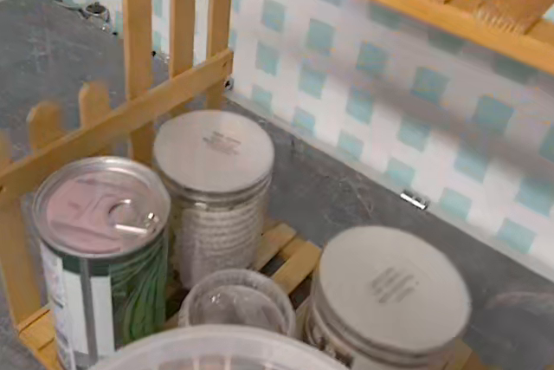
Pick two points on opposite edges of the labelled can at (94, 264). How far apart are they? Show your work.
True span ≈ 6.8 cm
Endpoints: (43, 274), (167, 250)
Span in pixels = sqrt((167 - 43)^2 + (274 - 250)^2) = 126 px
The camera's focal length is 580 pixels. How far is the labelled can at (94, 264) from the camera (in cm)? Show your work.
Distance from the camera = focal length * true span / span in pixels = 580 * 6.8 / 126 = 31.3 cm
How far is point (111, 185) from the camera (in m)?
0.341
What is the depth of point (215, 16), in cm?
42.1
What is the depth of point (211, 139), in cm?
41.0
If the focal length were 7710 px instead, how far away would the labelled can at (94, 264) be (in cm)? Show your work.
Distance from the camera = focal length * true span / span in pixels = 7710 * 6.8 / 126 = 416.1 cm
